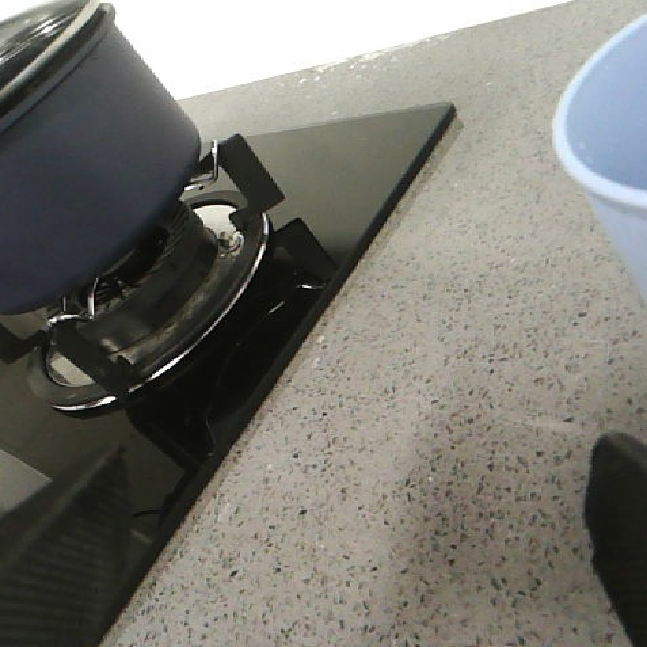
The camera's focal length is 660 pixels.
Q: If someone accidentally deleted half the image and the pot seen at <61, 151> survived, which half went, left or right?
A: Right
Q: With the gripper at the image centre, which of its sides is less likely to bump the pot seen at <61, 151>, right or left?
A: Right
